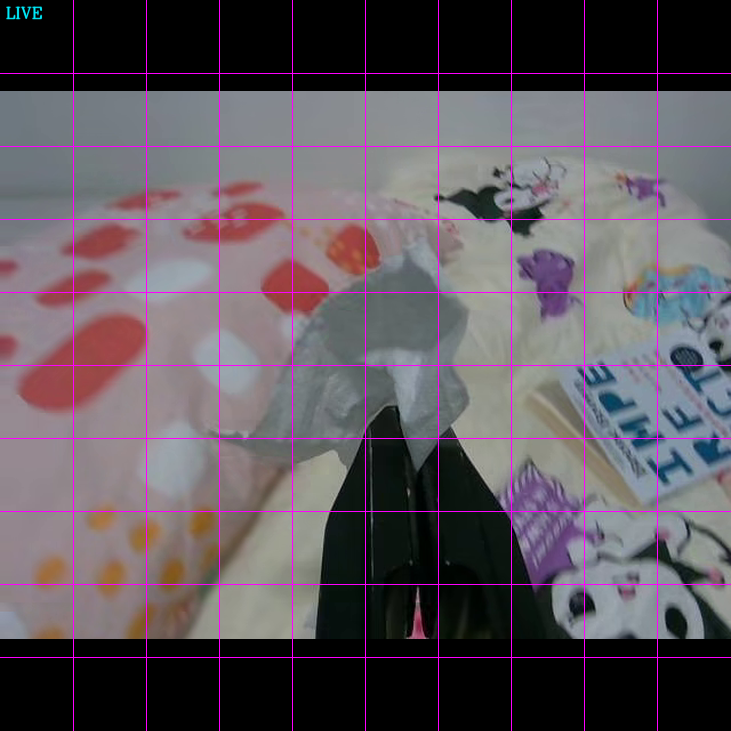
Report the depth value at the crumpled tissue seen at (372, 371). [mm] About 108 millimetres
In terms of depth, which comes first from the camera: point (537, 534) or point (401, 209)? Point (537, 534)
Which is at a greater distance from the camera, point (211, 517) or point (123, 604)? Point (211, 517)
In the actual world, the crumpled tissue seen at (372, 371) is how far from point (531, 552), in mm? About 272 millimetres
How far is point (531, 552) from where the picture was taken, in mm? About 318 millimetres
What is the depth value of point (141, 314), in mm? About 303 millimetres
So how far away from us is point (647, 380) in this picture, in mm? About 460 millimetres
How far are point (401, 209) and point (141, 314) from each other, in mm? About 331 millimetres
